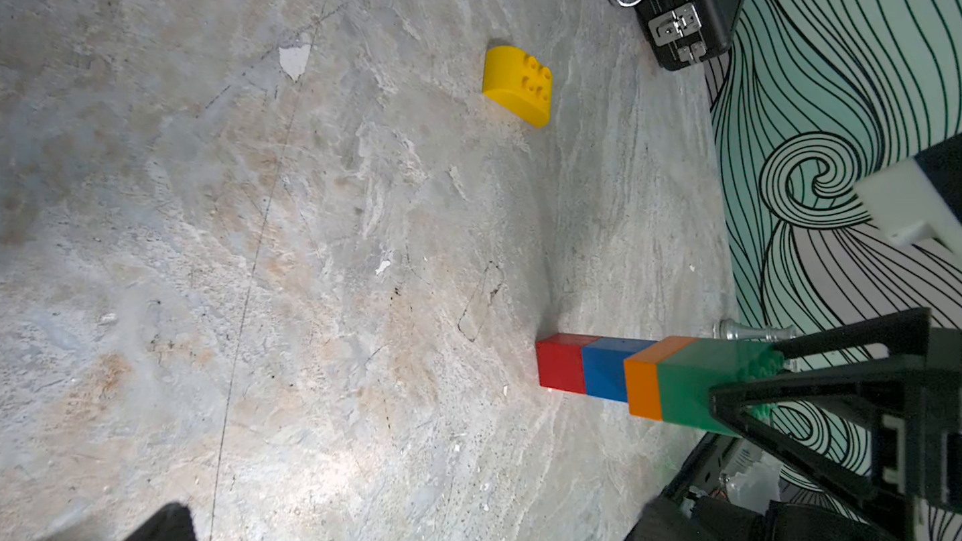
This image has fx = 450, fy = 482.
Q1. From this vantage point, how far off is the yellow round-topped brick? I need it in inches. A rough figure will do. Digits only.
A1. 12

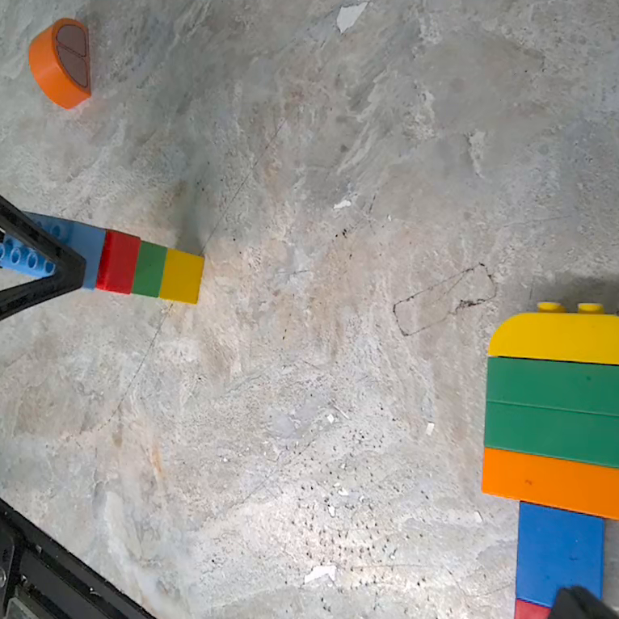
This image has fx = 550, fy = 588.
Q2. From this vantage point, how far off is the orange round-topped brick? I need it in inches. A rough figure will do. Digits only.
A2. 18

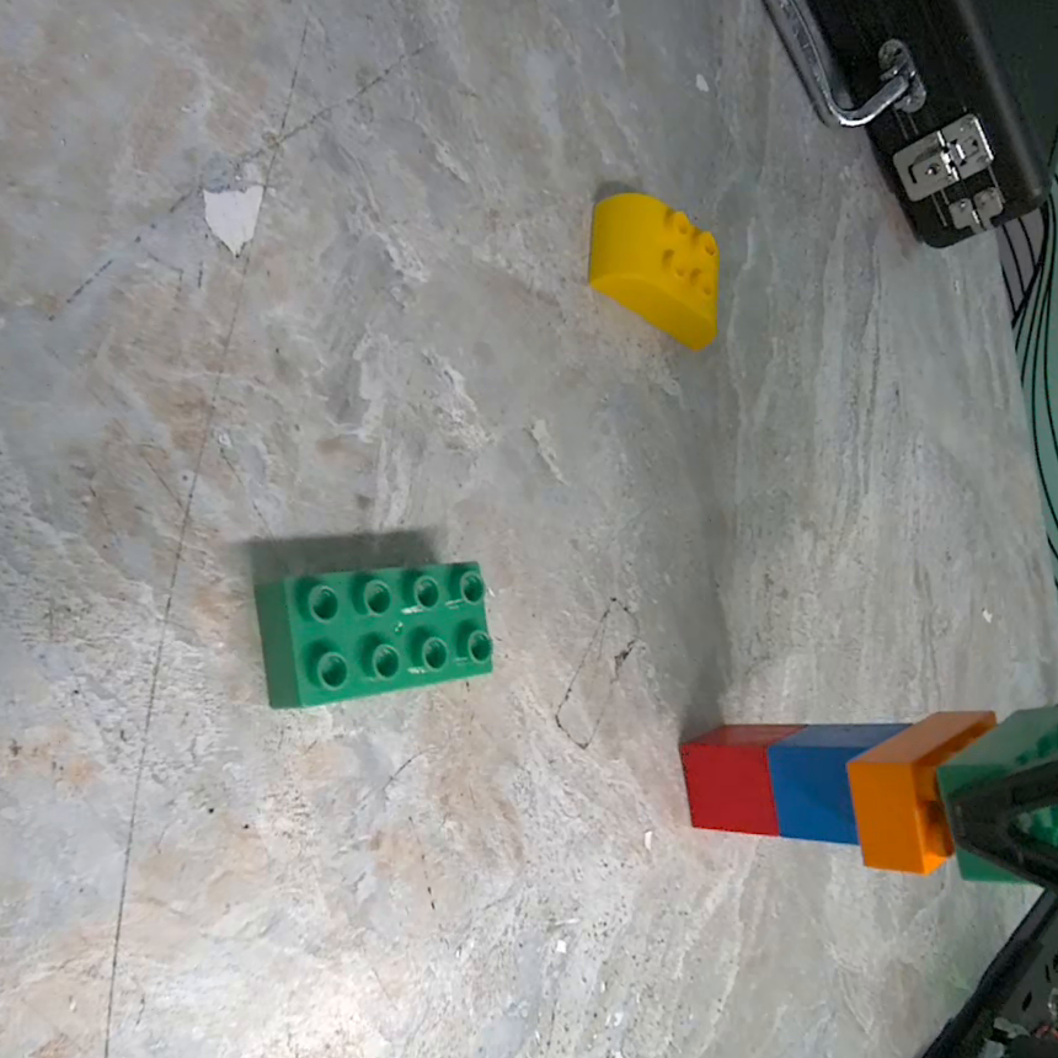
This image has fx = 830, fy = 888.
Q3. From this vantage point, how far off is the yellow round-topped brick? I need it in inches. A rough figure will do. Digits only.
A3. 12

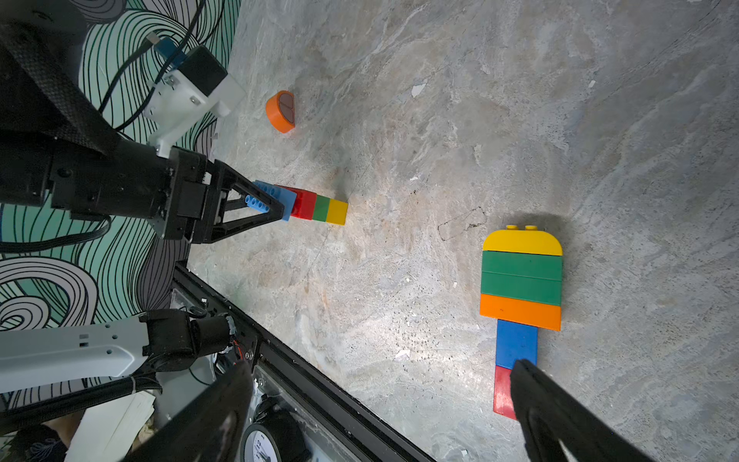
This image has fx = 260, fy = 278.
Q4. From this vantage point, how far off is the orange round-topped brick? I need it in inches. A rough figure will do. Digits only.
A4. 18

